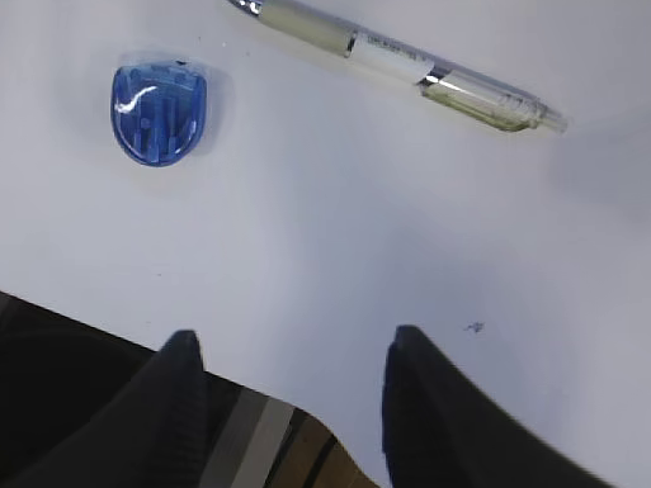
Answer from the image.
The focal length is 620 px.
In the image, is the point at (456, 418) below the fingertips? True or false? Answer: true
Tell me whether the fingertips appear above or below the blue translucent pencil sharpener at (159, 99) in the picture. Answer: below
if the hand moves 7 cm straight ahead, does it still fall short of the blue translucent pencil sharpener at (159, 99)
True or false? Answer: true
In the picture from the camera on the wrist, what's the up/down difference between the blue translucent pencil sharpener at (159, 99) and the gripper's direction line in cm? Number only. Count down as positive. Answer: -1.1
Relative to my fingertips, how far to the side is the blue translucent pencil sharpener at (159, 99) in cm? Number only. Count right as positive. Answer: -5.0
